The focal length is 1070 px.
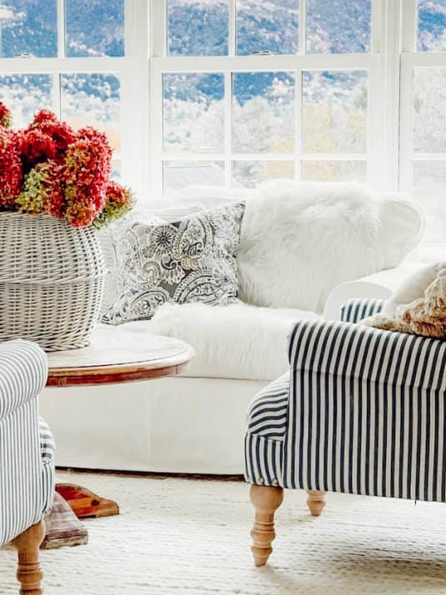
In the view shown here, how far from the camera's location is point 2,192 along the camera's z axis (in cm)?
254

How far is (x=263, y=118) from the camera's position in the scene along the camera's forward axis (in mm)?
4620

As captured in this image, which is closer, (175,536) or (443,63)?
(175,536)

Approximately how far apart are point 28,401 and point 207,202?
2.11 meters

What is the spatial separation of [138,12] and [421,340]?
2616 millimetres

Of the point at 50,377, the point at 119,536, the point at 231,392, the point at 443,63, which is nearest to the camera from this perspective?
the point at 50,377

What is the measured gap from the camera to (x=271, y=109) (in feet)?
15.1

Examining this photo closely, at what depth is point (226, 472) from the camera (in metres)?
3.57

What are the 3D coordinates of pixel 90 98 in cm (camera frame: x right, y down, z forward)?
(-59, -88, 474)

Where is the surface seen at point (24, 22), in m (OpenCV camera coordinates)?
(-0.89, -1.23, 4.78)

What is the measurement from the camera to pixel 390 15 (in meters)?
4.41

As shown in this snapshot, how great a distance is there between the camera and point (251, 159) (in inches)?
183

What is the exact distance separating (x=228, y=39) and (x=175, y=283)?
51.8 inches

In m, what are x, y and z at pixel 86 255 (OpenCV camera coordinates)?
(-0.34, -0.10, 2.65)

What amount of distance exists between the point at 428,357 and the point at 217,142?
2357 mm

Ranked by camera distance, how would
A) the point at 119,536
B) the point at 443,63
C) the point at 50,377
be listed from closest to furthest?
1. the point at 50,377
2. the point at 119,536
3. the point at 443,63

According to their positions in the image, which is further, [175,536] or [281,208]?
[281,208]

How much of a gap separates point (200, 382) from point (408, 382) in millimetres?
1171

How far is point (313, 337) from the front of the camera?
2567 millimetres

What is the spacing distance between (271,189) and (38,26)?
4.58 ft

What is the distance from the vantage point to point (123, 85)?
469 cm

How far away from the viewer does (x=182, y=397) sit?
11.8 ft

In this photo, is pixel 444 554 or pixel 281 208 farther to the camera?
pixel 281 208
